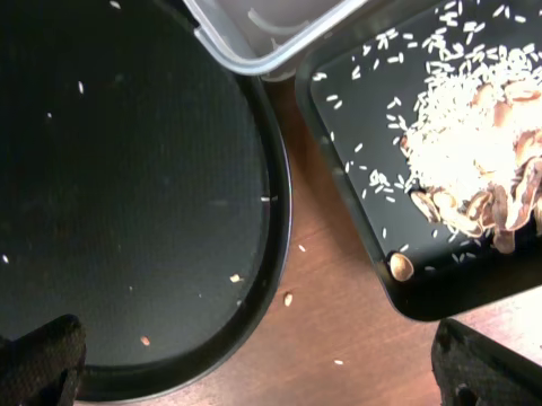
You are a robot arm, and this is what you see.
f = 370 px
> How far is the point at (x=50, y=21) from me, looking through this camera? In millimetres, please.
It's roughly 246 millimetres from the lens.
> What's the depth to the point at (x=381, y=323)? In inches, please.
The point at (x=381, y=323) sits about 11.4 inches away.
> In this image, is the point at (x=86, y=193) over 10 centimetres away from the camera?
yes
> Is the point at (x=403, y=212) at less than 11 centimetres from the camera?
no
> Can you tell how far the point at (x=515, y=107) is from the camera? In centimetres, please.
The camera is 23.4 centimetres from the point at (x=515, y=107).
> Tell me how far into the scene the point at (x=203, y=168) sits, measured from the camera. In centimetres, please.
Depth: 26.6 centimetres.
